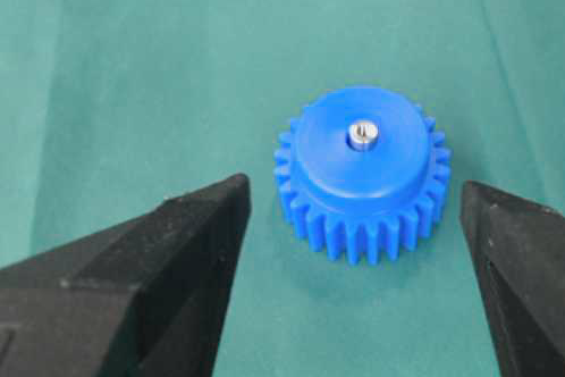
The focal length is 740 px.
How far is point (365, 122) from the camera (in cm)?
31.8
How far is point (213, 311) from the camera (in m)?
0.13
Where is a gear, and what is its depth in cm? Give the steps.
Position in the image: (361, 172)
Opposite edges: (276, 175), (449, 175)
Apparent span = 449 - 276 = 173 px
Real span ≈ 7.6 cm
Distance = focal length * real span / apparent span = 740 * 7.6 / 173 = 32.5 cm
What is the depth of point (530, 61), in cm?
39.6
